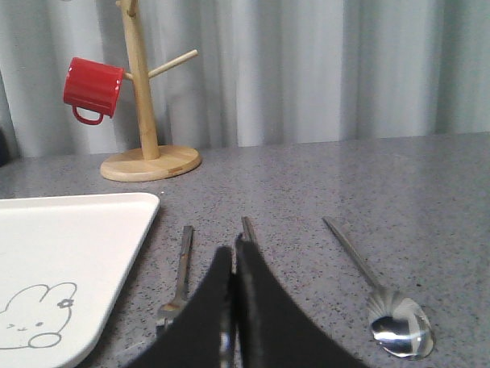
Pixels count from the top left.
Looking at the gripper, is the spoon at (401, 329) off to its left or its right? right
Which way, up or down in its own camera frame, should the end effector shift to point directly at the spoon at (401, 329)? down
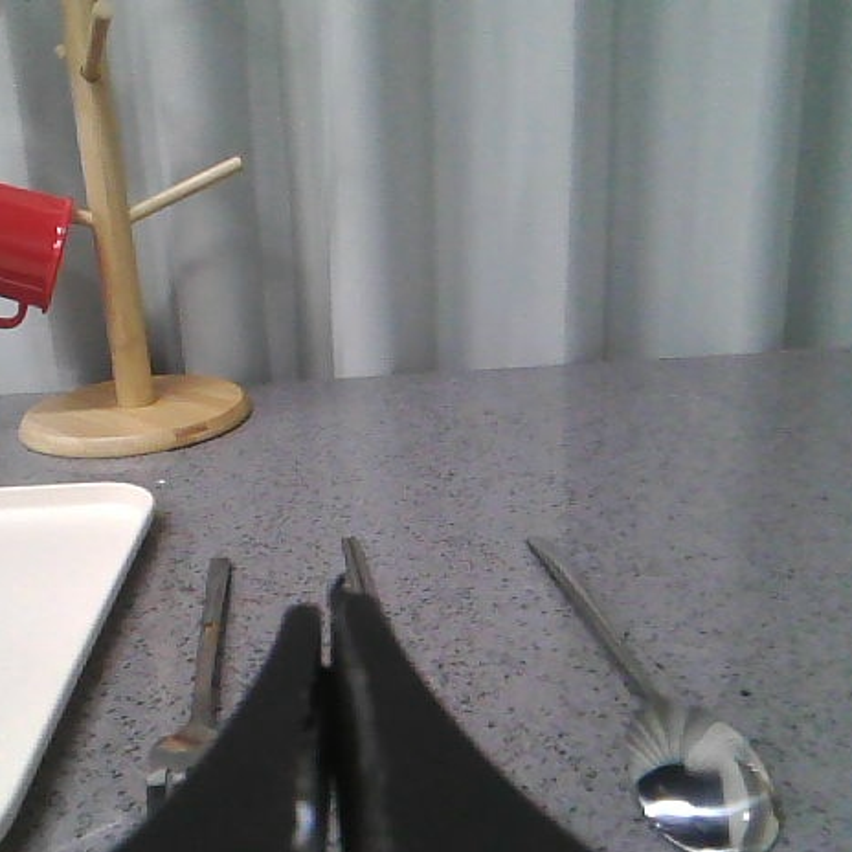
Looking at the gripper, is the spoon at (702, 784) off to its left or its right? right
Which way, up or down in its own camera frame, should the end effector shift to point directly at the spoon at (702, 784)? down
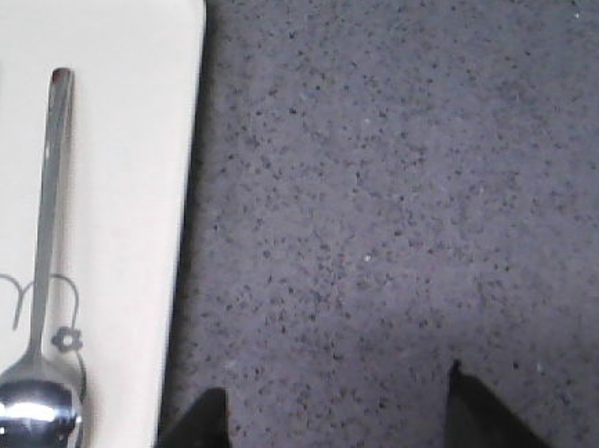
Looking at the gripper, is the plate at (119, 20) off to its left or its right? left
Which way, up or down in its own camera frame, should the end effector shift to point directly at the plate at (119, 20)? up
